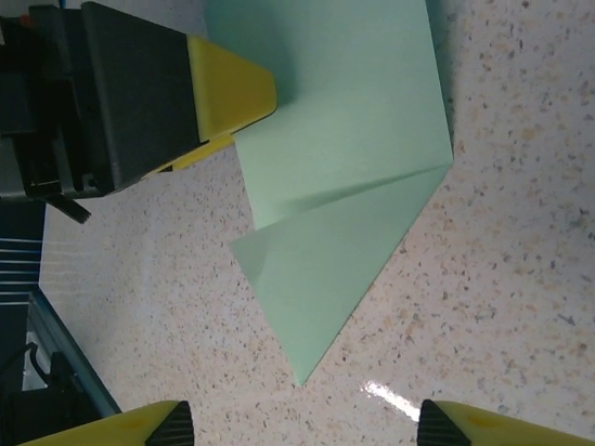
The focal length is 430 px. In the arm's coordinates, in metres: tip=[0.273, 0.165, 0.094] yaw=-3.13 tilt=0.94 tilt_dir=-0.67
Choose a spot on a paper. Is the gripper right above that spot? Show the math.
Paper: at (343, 168)
Spot straight below the gripper: (481, 370)
Gap right in the image ≈ -0.054 m
Gap up in the image ≈ 0.085 m
Image right, in the arm's axes = (cos(yaw), sin(yaw)) = (cos(-3.13), sin(-3.13)) = (-1.000, -0.012)
Image up, in the arm's axes = (-sin(yaw), cos(yaw)) = (0.012, -1.000)
Move = gap right × image right + gap up × image up = -0.054 × (-1.000, -0.012) + 0.085 × (0.012, -1.000) = (0.055, -0.084) m
Target = tip + move = (0.273, 0.165) + (0.055, -0.084) = (0.328, 0.081) m
Distance to move = √(0.055² + (-0.084)²) = 0.100 m
Lined up (within 0.02 m)? 0.100 ≥ 0.02, so no
